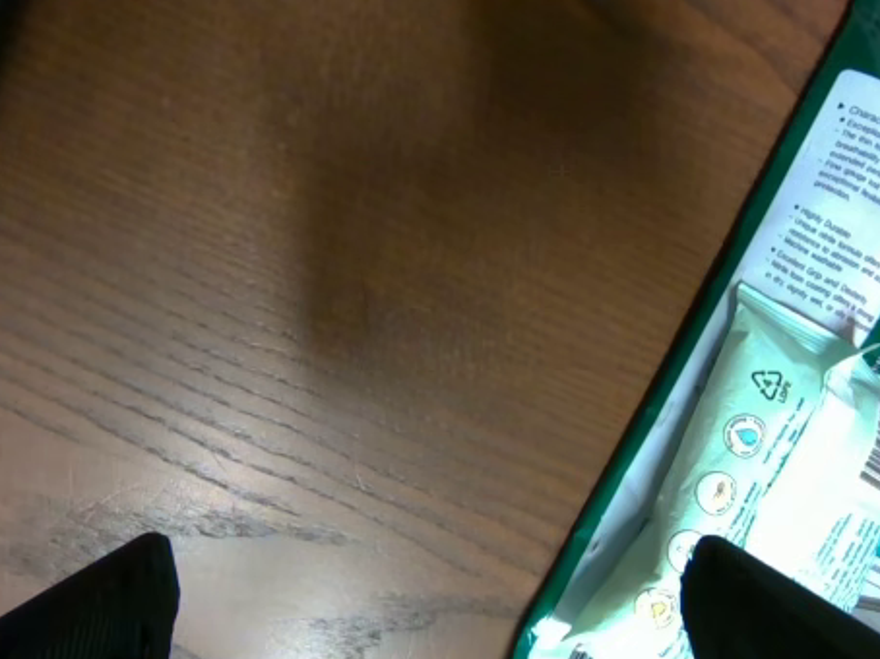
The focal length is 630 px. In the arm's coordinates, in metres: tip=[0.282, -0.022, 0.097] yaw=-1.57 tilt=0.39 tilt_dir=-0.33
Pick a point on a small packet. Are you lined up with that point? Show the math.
Small packet: at (815, 440)
Spot straight below the gripper: (377, 419)
Error right in the image ≈ 0.128 m
Error up in the image ≈ -0.002 m
Image right, in the arm's axes = (cos(yaw), sin(yaw)) = (cos(-1.57), sin(-1.57)) = (0.001, -1.000)
Image up, in the arm's axes = (-sin(yaw), cos(yaw)) = (1.000, 0.001)
Move = error right × image right + error up × image up = 0.128 × (0.001, -1.000) + (-0.002) × (1.000, 0.001) = (-0.002, -0.128) m
New position = tip + move = (0.282, -0.022) + (-0.002, -0.128) = (0.280, -0.150) m
Distance to move = √((-0.002)² + (-0.128)²) = 0.128 m
Lined up (within 0.02 m)? 0.128 ≥ 0.02, so no
